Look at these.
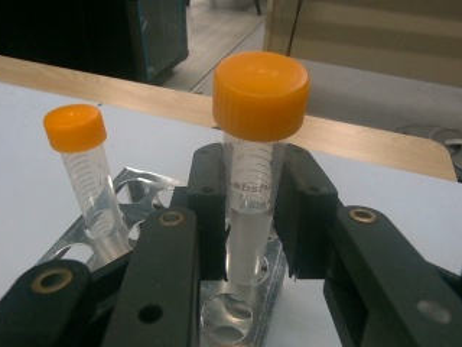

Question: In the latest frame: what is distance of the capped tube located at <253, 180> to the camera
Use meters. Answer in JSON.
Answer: {"estimate_m": 0.07}

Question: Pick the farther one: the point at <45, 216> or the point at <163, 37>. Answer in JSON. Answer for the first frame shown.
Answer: {"estimate": "point at <163, 37>"}

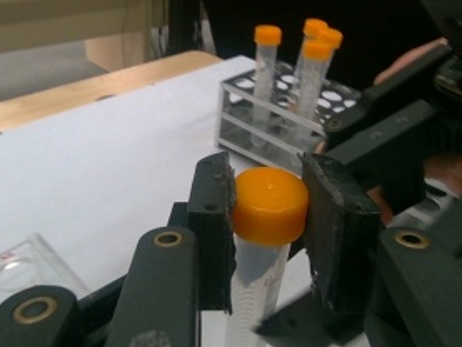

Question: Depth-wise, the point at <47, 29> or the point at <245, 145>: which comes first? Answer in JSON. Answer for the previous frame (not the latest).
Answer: {"estimate": "point at <245, 145>"}

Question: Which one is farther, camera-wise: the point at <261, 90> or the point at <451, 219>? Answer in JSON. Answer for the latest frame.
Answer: {"estimate": "point at <261, 90>"}

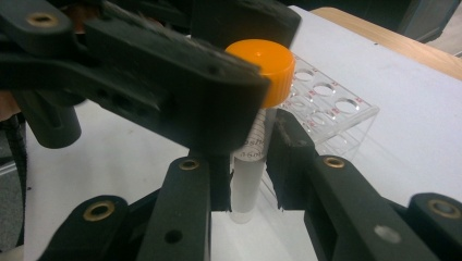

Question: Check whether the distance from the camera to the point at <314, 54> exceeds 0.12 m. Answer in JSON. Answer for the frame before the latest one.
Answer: {"estimate": true}

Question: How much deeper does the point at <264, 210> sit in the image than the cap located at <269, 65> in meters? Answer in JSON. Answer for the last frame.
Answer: {"estimate_m": 0.13}

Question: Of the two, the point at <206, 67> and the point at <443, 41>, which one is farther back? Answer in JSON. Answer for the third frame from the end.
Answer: {"estimate": "point at <206, 67>"}

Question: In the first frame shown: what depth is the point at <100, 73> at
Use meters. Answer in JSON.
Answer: {"estimate_m": 1.45}

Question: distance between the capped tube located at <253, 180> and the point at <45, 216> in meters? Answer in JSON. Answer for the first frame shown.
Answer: {"estimate_m": 0.23}

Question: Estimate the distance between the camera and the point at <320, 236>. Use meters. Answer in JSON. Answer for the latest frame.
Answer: {"estimate_m": 0.07}

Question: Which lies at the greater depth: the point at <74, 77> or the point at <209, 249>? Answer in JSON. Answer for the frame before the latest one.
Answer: {"estimate": "point at <74, 77>"}

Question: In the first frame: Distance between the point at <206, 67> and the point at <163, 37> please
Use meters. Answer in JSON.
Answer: {"estimate_m": 0.48}

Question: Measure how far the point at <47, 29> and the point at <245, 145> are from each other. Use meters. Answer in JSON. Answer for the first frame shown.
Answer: {"estimate_m": 1.52}

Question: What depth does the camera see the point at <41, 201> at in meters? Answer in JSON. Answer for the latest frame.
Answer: {"estimate_m": 0.21}

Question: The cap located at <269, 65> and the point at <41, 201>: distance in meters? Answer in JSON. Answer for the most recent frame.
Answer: {"estimate_m": 0.24}

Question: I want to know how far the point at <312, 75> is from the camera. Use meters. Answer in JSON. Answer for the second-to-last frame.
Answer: {"estimate_m": 0.29}

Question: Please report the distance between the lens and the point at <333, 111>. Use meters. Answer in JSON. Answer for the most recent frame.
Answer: {"estimate_m": 0.17}

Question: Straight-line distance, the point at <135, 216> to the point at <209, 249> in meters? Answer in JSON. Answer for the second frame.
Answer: {"estimate_m": 0.22}

